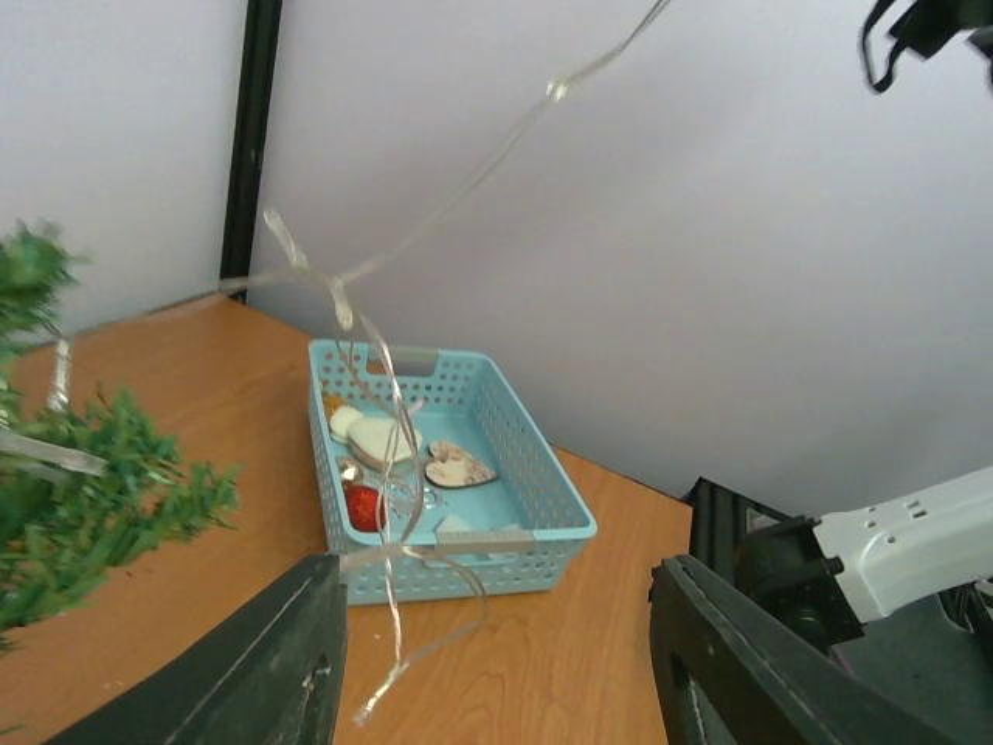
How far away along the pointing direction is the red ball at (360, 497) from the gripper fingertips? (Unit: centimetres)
34.2 centimetres
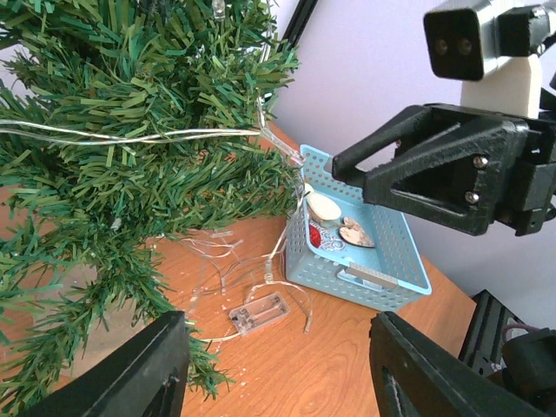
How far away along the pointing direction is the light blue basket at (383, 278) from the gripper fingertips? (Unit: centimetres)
31.2 centimetres
